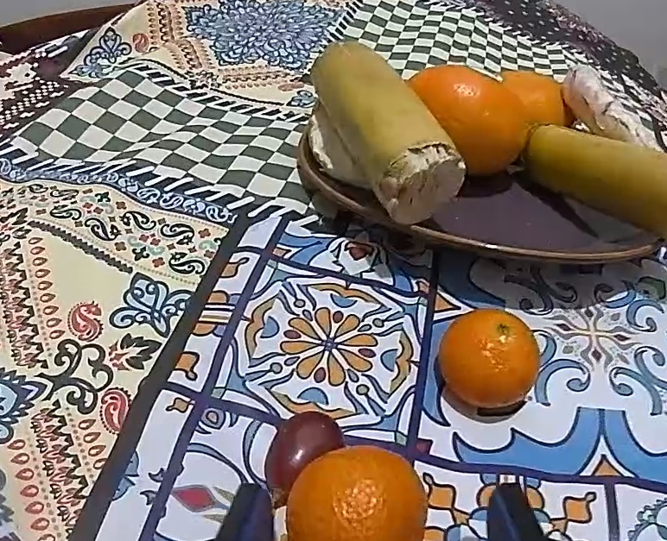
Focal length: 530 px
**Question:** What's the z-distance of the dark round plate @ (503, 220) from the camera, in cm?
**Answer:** Roughly 23.8 centimeters

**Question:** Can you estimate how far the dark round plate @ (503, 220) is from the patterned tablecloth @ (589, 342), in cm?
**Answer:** Roughly 7.4 centimeters

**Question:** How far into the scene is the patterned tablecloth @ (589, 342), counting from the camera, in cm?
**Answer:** Roughly 18.8 centimeters

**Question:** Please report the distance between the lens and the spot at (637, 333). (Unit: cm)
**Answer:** Roughly 19.0 centimeters

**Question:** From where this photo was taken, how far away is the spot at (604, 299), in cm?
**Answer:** Roughly 20.5 centimeters

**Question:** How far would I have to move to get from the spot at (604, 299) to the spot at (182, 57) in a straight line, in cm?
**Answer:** Roughly 29.7 centimeters

